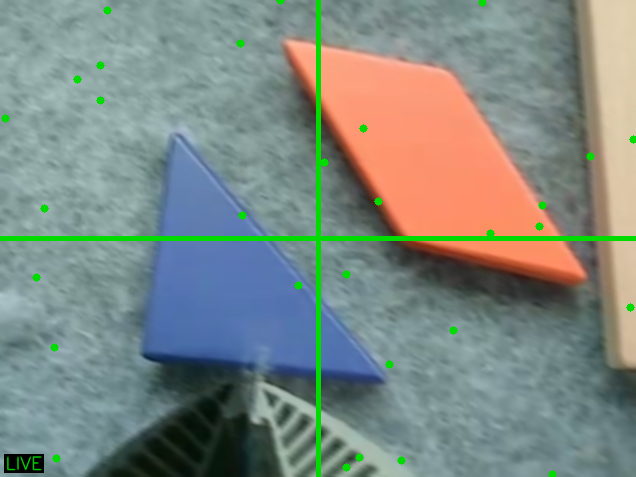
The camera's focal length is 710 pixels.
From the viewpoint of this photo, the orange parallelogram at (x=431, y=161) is 13.7 cm away.
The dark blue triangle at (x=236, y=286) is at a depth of 13.3 cm.
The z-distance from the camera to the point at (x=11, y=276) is 14.5 cm.
